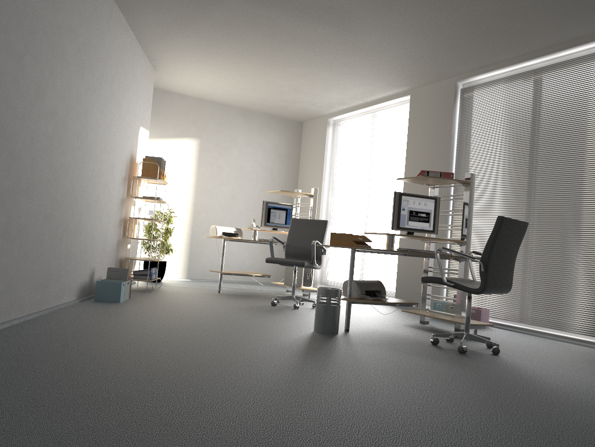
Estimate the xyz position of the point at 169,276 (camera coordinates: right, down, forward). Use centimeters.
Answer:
(-204, 85, 825)

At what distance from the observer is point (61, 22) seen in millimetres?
3916

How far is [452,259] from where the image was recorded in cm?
463

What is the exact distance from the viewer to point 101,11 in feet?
15.8

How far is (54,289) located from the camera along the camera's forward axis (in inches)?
167

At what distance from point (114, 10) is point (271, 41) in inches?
66.5

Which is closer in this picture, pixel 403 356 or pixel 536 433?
pixel 536 433

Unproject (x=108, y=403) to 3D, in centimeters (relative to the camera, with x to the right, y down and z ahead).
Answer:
(-76, 72, 208)

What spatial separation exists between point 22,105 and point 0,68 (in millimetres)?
352

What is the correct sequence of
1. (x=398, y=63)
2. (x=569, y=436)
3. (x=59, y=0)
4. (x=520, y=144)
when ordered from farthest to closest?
1. (x=398, y=63)
2. (x=520, y=144)
3. (x=59, y=0)
4. (x=569, y=436)

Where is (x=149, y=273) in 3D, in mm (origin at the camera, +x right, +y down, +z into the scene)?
(-1832, 620, 6357)

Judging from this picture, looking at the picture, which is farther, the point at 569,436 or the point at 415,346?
the point at 415,346

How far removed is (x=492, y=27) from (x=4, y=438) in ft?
16.9

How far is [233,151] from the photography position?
28.9 ft

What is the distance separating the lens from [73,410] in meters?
1.96

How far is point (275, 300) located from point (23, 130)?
3520 millimetres

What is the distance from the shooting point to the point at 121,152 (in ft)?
19.4

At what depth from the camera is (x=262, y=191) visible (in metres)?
9.11

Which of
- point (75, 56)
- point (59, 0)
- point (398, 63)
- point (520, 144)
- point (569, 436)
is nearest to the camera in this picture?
point (569, 436)

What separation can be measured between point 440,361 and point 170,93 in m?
6.35

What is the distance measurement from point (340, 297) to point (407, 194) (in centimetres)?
137

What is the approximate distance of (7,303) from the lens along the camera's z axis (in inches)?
136

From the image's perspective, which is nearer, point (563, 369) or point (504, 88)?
point (563, 369)
